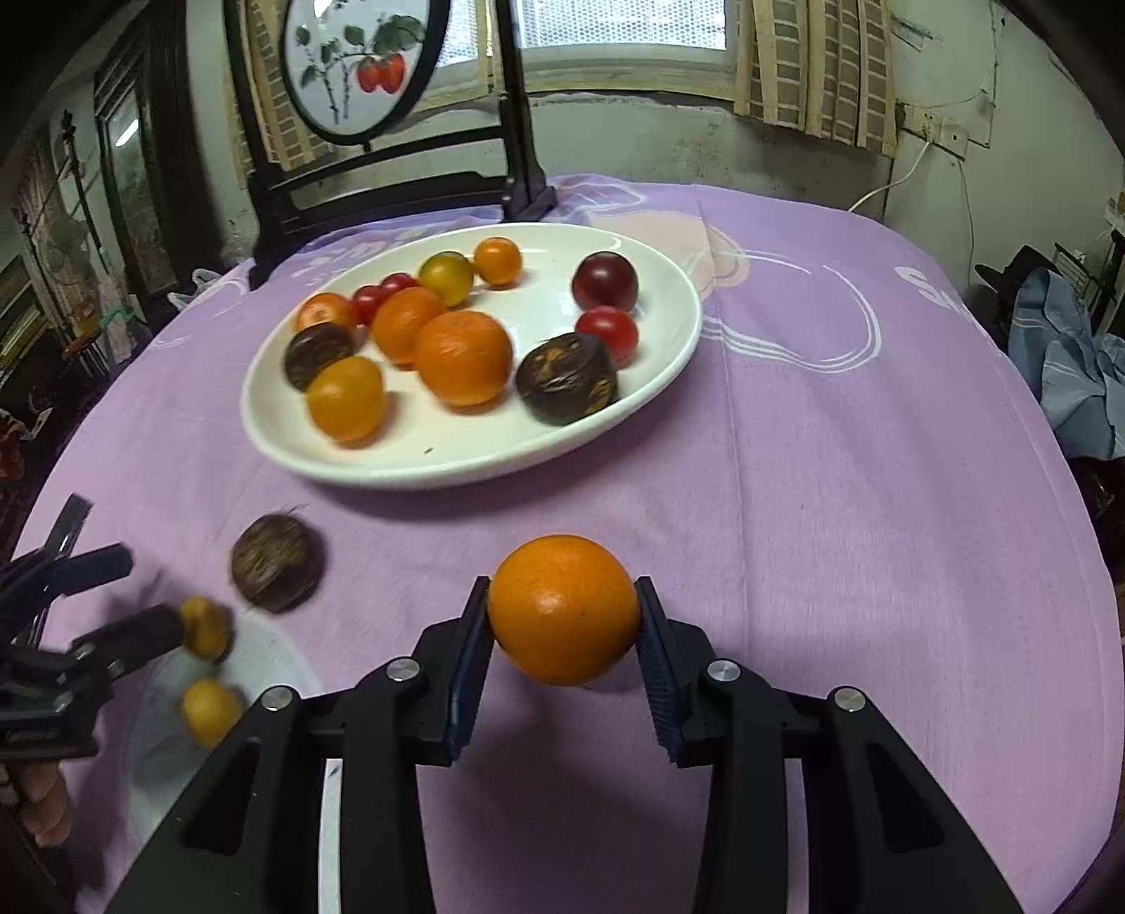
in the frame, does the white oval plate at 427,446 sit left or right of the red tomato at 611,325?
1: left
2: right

1

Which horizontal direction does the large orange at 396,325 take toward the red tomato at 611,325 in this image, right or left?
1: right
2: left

1

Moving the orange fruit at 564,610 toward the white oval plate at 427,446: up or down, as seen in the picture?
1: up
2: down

1

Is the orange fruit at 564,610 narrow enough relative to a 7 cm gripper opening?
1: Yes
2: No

1

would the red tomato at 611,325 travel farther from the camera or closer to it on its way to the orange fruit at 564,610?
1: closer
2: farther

1

